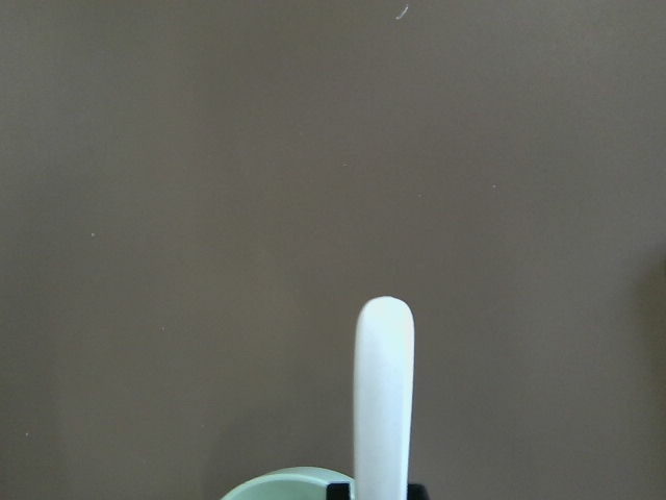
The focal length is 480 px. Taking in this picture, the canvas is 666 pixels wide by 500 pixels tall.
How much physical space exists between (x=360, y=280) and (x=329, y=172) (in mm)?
74

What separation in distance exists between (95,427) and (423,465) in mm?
250

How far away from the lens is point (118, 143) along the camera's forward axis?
372 mm

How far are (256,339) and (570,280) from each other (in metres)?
0.201

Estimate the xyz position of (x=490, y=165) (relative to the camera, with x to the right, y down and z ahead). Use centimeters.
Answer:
(9.3, -5.0, 28.7)

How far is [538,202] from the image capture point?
278 millimetres

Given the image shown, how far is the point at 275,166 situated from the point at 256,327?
0.112m

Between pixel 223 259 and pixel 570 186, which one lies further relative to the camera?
pixel 223 259

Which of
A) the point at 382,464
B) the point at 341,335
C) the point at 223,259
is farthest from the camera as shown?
the point at 223,259

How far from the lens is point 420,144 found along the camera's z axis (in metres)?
0.300

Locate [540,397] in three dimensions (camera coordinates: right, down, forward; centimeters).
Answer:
(11.8, 8.5, 27.4)

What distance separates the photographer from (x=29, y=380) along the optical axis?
39.1 centimetres

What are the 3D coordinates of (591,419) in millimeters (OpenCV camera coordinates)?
(143, 95, 266)

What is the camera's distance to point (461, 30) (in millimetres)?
295

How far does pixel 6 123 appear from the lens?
410mm

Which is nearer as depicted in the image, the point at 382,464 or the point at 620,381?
the point at 382,464

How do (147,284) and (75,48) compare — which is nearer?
(147,284)

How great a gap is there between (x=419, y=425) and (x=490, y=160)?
0.544ft

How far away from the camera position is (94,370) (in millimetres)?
371

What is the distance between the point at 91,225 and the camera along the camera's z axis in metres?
0.377

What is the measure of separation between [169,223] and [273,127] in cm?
10.5

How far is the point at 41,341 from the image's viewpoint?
389 mm

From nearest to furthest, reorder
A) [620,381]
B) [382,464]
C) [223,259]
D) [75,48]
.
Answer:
[382,464] < [620,381] < [223,259] < [75,48]
